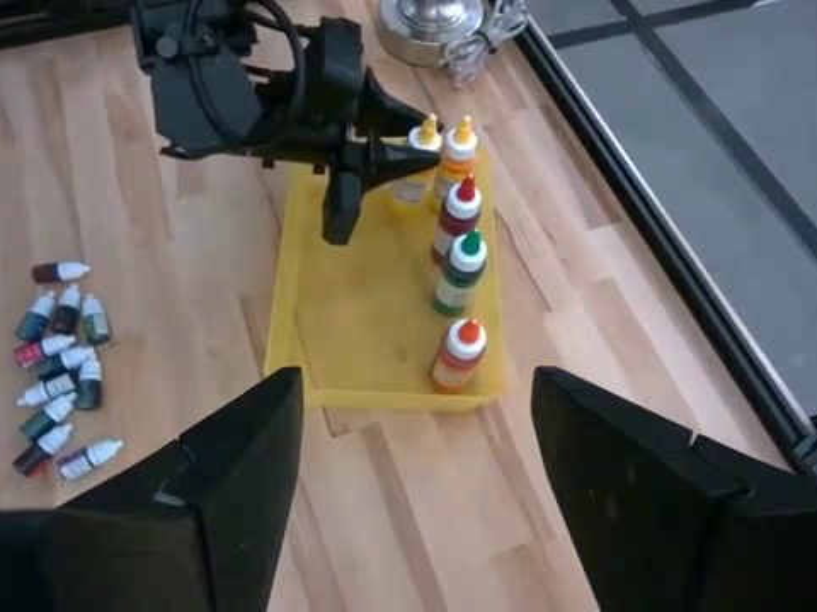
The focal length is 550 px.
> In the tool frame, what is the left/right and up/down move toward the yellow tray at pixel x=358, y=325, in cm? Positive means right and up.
-2.7, -14.5
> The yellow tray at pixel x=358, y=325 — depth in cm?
51.0
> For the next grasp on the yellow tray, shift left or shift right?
left
